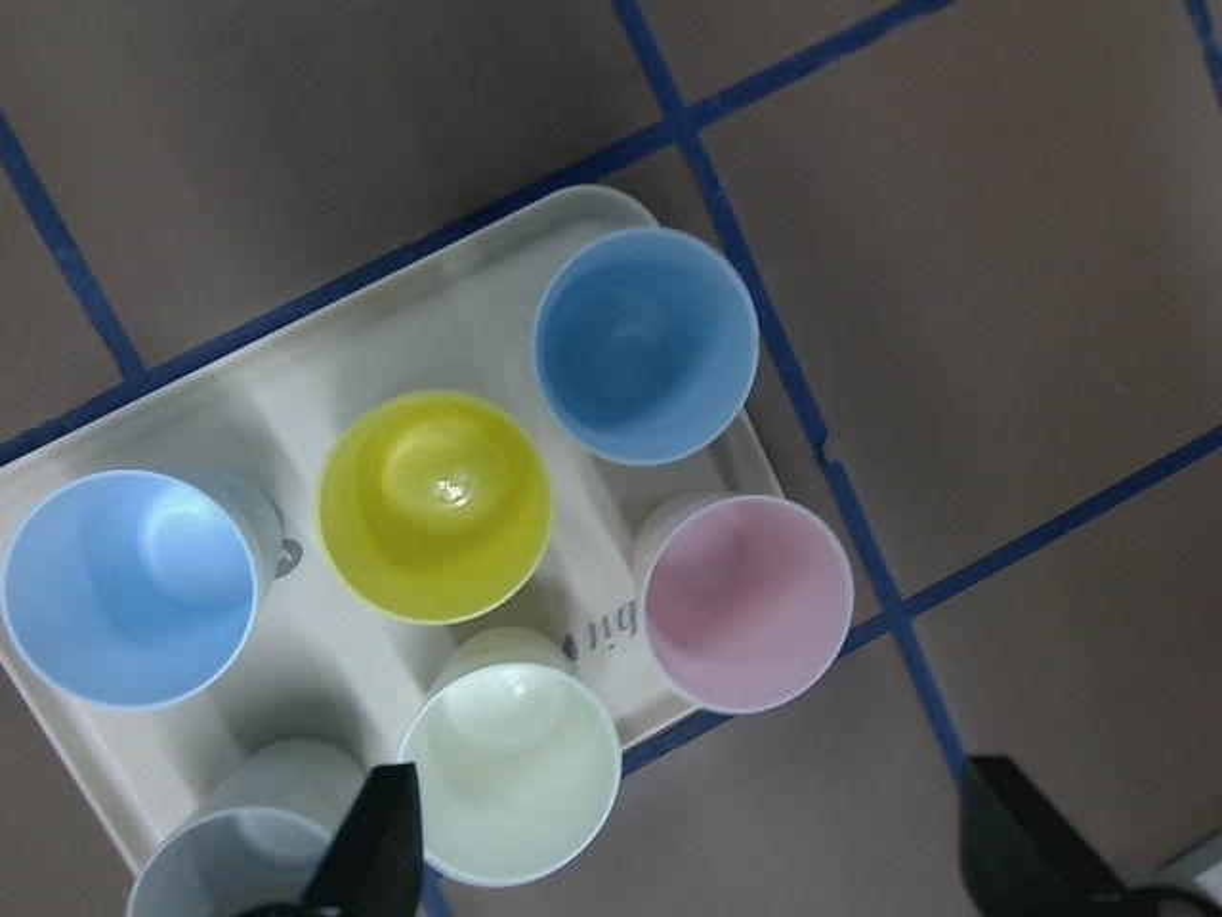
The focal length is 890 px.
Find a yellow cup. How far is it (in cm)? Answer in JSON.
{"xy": [434, 495], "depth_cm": 35.4}
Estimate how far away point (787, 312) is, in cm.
38.9
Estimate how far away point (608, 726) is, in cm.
30.0
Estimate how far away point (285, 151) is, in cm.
34.9
